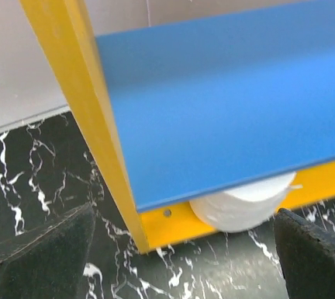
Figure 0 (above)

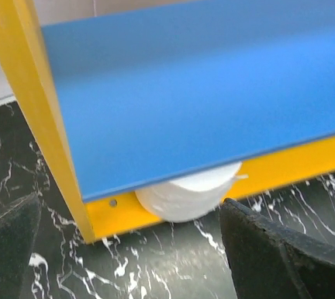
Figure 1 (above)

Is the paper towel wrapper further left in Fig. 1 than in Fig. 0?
Yes.
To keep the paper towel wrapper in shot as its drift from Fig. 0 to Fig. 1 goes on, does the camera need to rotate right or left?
Left.
